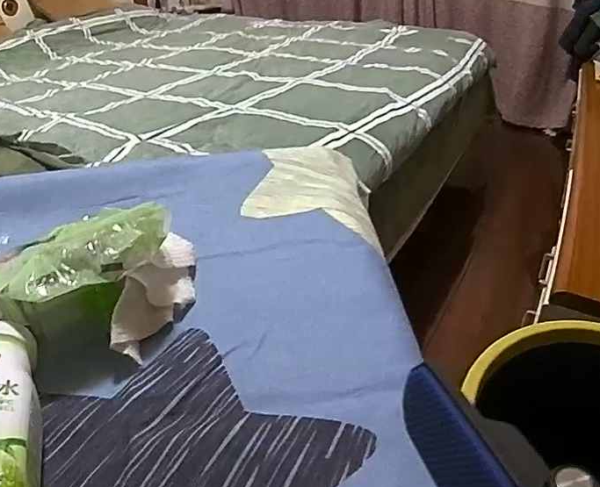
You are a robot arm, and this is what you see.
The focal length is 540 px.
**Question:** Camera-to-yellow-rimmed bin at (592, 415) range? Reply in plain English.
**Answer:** The range from the camera to the yellow-rimmed bin at (592, 415) is 0.5 m.

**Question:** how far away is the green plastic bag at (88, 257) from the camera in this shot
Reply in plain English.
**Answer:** In camera coordinates, the green plastic bag at (88, 257) has a depth of 0.3 m.

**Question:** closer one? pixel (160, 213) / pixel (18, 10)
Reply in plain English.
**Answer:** Weighing pixel (160, 213) against pixel (18, 10) for camera distance, the nearer is pixel (160, 213).

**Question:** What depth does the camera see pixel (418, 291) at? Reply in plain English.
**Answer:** In this image, the depth of pixel (418, 291) is roughly 1.9 m.

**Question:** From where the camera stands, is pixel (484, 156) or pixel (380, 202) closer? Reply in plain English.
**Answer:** Weighing pixel (484, 156) against pixel (380, 202) for camera distance, the nearer is pixel (380, 202).

